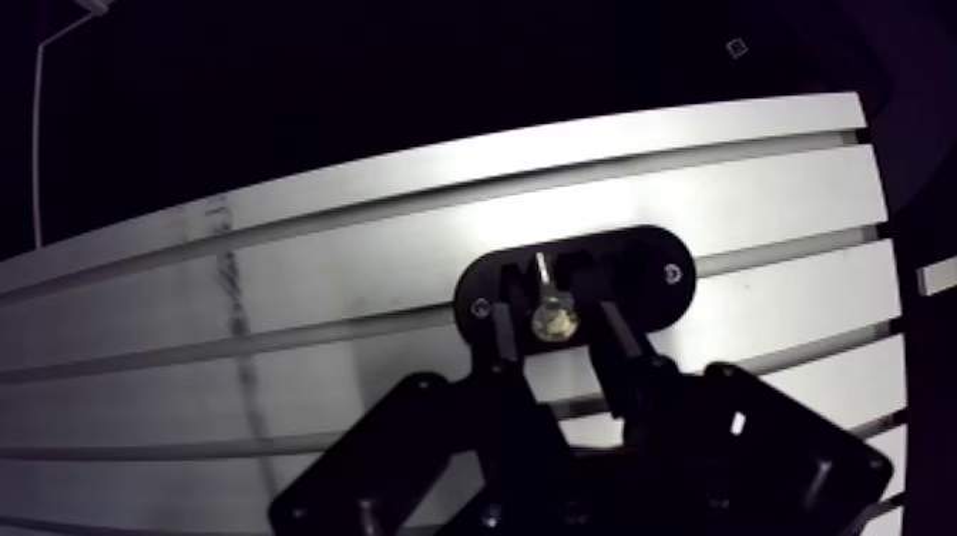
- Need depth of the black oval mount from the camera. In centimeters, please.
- Roughly 21.5 cm.
